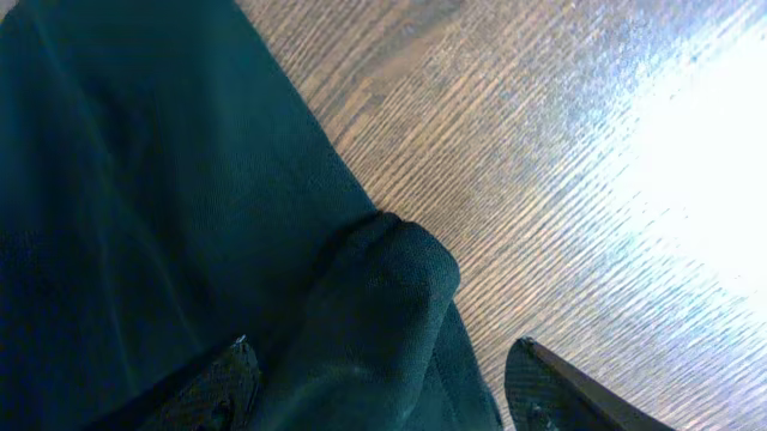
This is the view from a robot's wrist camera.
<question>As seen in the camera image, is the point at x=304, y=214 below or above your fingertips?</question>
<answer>The point at x=304, y=214 appears above the fingertips in the camera image.</answer>
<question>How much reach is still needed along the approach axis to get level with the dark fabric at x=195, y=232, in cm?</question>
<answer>7.2cm from the fingertips.</answer>
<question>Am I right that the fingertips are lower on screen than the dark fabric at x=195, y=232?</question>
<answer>Yes.</answer>
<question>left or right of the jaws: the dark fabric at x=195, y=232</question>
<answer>Left, I think.</answer>
